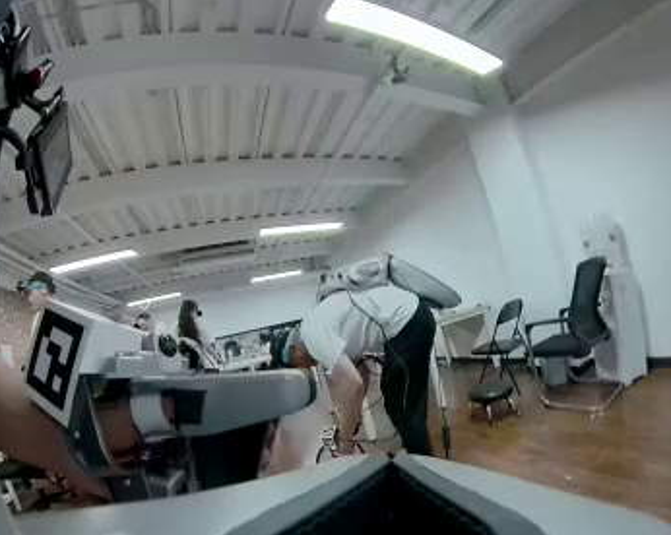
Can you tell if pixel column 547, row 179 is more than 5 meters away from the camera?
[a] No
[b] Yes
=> [a] No
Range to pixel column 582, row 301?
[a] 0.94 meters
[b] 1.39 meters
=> [b] 1.39 meters
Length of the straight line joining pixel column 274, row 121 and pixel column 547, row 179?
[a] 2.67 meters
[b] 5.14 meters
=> [a] 2.67 meters
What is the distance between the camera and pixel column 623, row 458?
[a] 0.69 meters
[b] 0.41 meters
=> [a] 0.69 meters
